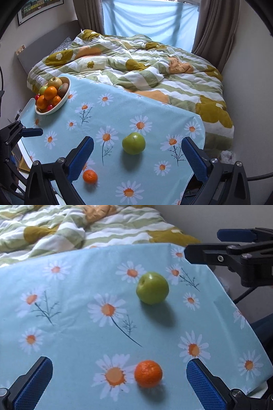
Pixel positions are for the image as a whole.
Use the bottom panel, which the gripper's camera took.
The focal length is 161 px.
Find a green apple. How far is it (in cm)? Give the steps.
Pixel: (152, 287)
Opposite edges: (138, 280), (166, 297)
Size in the image = √((166 − 138)² + (297 − 280)²) = 33 px
True size ≈ 5.2 cm
Depth = focal length × true size ÷ size in the image = 161 × 5.2 ÷ 33 = 25.4 cm
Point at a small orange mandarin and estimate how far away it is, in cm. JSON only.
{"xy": [148, 374], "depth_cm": 18.2}
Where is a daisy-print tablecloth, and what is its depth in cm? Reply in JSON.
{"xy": [74, 336], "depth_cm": 22.4}
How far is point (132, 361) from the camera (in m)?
0.217
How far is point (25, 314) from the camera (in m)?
0.227
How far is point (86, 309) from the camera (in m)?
0.249
